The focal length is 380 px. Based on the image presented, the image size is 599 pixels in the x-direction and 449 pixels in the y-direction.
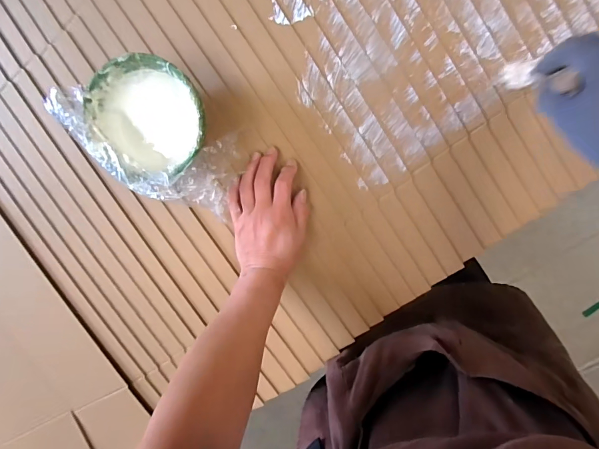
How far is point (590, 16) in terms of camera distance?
42.1cm

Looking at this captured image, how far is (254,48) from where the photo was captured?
1.506ft

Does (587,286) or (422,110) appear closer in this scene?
(422,110)

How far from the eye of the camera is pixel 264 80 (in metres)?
0.463

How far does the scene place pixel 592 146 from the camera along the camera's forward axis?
0.306 m

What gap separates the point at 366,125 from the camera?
456mm

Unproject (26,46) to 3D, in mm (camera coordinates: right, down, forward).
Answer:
(-349, -228, 498)

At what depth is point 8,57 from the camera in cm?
50.3

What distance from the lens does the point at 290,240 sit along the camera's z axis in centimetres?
45.9

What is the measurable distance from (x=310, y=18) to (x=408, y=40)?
4.61 inches

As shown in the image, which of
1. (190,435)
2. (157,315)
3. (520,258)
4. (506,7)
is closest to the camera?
(190,435)

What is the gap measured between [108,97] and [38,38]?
15.8 cm

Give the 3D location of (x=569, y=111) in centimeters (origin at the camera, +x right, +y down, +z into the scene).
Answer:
(23.2, -9.7, 31.7)

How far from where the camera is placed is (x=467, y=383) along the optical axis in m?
0.375

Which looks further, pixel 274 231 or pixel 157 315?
pixel 157 315

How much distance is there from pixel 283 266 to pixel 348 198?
0.118m

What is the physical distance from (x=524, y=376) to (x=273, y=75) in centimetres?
44.1

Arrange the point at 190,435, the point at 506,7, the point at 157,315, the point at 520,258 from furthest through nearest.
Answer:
1. the point at 520,258
2. the point at 157,315
3. the point at 506,7
4. the point at 190,435

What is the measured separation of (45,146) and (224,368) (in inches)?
16.08

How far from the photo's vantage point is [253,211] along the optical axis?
46.0 centimetres

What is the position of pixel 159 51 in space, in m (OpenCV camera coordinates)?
(-0.170, -0.211, 0.468)

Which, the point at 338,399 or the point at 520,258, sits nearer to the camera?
the point at 338,399

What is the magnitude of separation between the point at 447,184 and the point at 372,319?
0.202 metres
